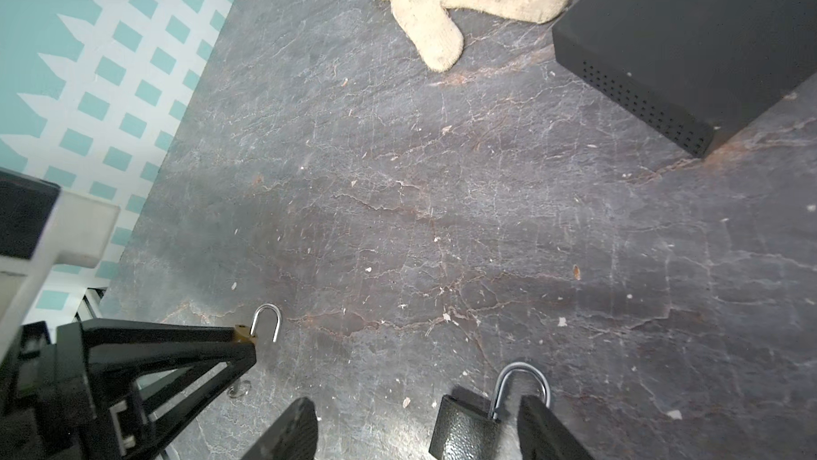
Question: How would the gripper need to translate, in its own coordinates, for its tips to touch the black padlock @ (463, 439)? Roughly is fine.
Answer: Right by 25 mm; down by 63 mm; forward by 34 mm

